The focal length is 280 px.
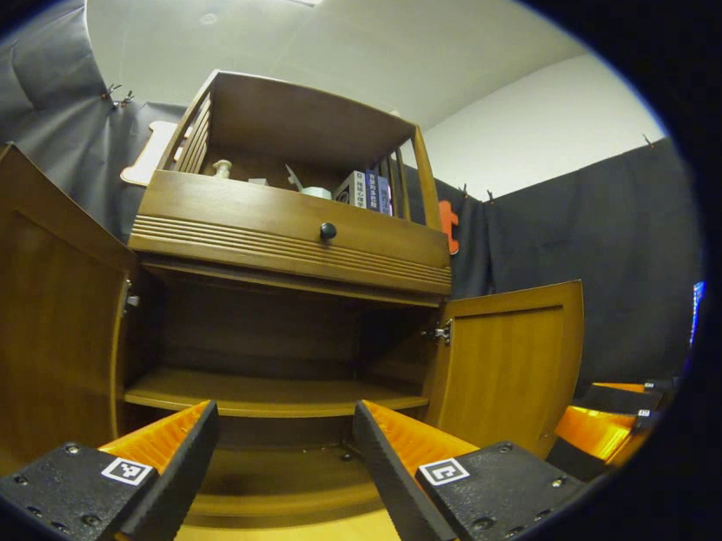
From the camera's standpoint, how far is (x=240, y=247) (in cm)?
20.0

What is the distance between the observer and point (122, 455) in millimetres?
45

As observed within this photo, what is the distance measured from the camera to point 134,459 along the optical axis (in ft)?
0.151

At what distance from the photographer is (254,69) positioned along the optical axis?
72.5 centimetres

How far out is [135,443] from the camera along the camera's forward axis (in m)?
0.056

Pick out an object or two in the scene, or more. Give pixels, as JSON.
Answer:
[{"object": "dark round knob", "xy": [327, 231]}]
